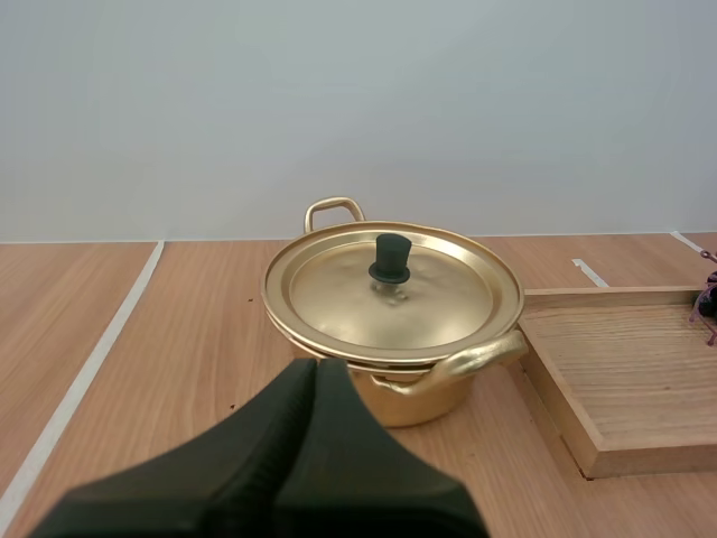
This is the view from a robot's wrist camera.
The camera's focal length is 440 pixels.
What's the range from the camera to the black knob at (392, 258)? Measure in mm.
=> That's 275 millimeters.
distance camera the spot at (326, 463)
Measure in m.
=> Maybe 0.063 meters.
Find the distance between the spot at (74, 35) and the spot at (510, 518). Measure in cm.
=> I get 48.2 centimeters.
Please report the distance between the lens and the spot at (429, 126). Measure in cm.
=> Close to 44.2 centimeters.
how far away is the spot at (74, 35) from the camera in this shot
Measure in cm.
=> About 36.5 centimeters from the camera.
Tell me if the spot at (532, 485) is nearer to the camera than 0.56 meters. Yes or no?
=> Yes
